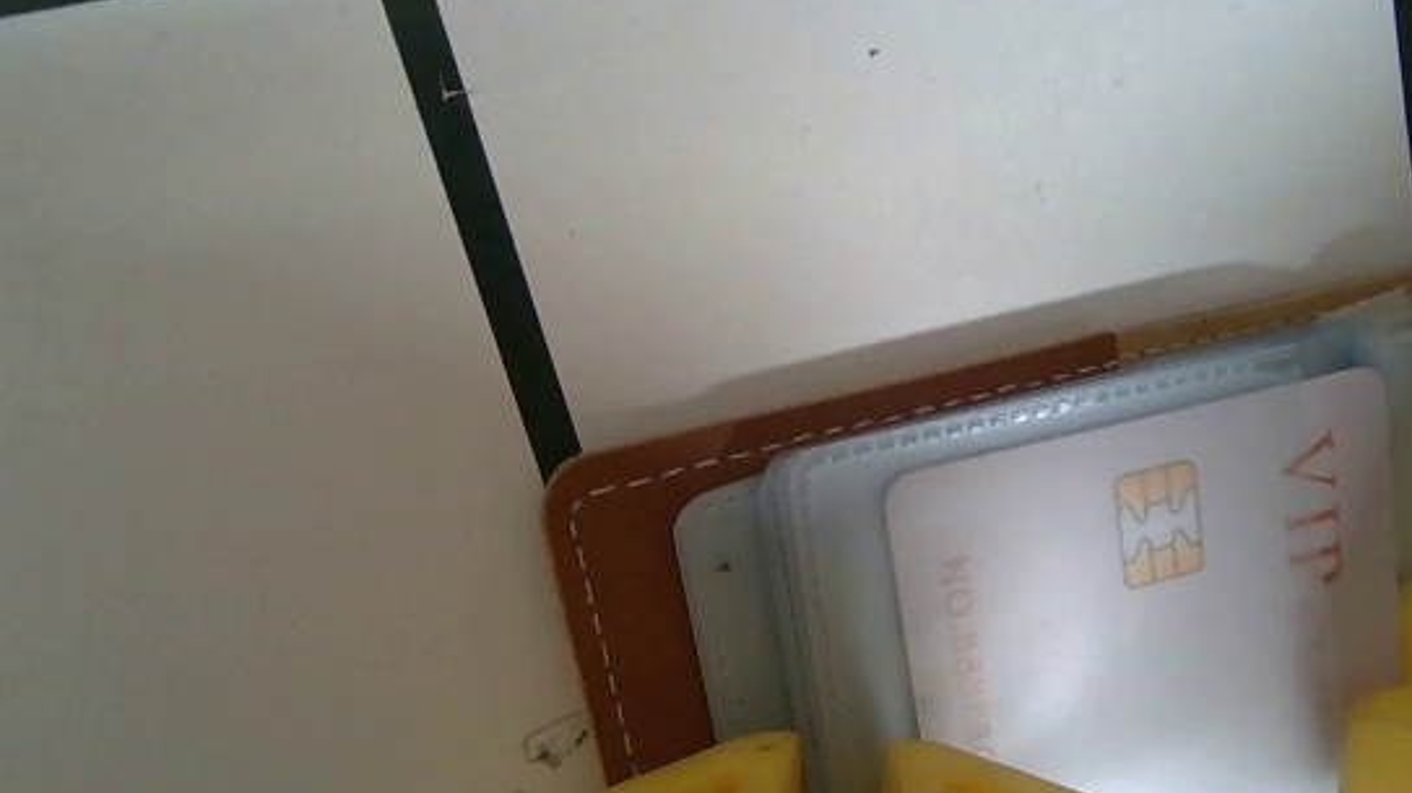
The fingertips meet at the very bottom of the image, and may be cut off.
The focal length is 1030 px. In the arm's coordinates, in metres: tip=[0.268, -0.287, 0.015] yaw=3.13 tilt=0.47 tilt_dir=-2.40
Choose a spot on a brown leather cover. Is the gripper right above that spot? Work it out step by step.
Brown leather cover: pixel (627, 562)
Going straight down, the gripper lands at: (842, 786)
Offset right in the picture ~ -0.017 m
Offset up in the picture ~ 0.021 m
Picture right, in the arm's axes = (cos(yaw), sin(yaw)) = (cos(3.13), sin(3.13)) = (-1.000, 0.012)
Picture up, in the arm's axes = (-sin(yaw), cos(yaw)) = (-0.012, -1.000)
Move = offset right * picture right + offset up * picture up = -0.017 * (-1.000, 0.012) + 0.021 * (-0.012, -1.000) = (0.017, -0.021) m
Target = tip + move = (0.268, -0.287) + (0.017, -0.021) = (0.285, -0.308) m
Length of the move = sqrt(0.017**2 + (-0.021)**2) = 0.027 m
Lined up (within 0.02 m)? 0.027 >= 0.02, so no
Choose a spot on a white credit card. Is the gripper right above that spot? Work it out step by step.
White credit card: pixel (1142, 588)
Going straight down, the gripper lands at: (842, 786)
Offset right in the picture ~ 0.030 m
Offset up in the picture ~ 0.016 m
Picture right, in the arm's axes = (cos(yaw), sin(yaw)) = (cos(3.13), sin(3.13)) = (-1.000, 0.012)
Picture up, in the arm's axes = (-sin(yaw), cos(yaw)) = (-0.012, -1.000)
Move = offset right * picture right + offset up * picture up = 0.030 * (-1.000, 0.012) + 0.016 * (-0.012, -1.000) = (-0.030, -0.016) m
Target = tip + move = (0.268, -0.287) + (-0.030, -0.016) = (0.238, -0.303) m
Length of the move = sqrt((-0.030)**2 + (-0.016)**2) = 0.034 m
Lined up (within 0.02 m)? 0.034 >= 0.02, so no
